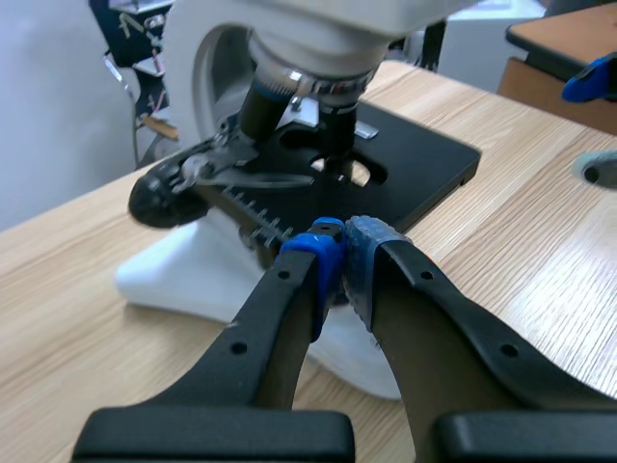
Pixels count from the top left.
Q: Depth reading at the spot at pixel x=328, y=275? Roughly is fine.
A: 11 cm
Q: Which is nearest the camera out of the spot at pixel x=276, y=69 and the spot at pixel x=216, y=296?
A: The spot at pixel x=276, y=69
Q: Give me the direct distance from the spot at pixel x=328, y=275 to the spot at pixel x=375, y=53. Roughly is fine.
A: 11 cm
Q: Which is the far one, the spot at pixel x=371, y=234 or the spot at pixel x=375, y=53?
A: The spot at pixel x=375, y=53
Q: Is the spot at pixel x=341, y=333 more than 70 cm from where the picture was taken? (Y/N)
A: N
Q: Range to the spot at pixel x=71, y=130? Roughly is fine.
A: 122 cm
